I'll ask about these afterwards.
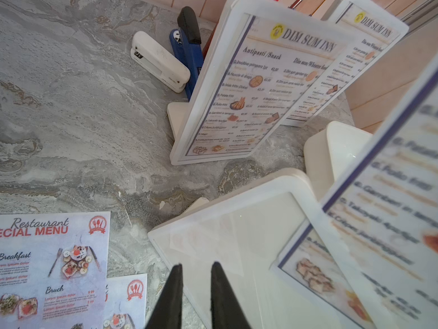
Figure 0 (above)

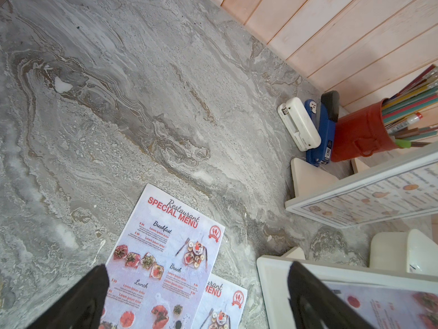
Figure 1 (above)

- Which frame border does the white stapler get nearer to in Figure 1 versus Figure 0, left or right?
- right
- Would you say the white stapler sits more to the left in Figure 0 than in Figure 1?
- yes
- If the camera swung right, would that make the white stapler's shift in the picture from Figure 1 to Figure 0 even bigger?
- yes
